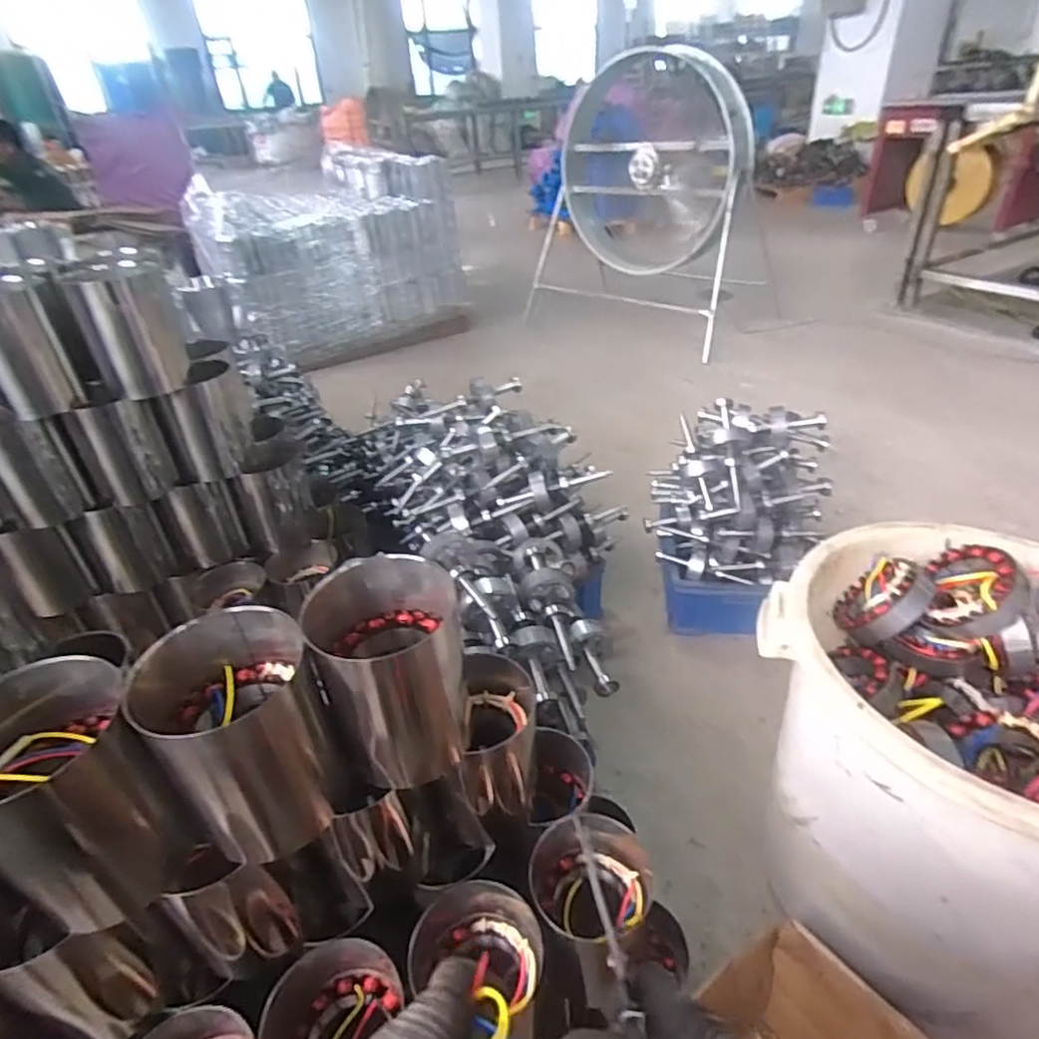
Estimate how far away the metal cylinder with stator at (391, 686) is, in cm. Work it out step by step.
Edges: (383, 554), (383, 789)
Real size ≈ 20.9 cm
Size in the image = 789 - 554 = 235 px
Focal length ≈ 620 px
Depth = focal length · real size / size in the image = 620 · 20.9 / 235 = 55.1 cm
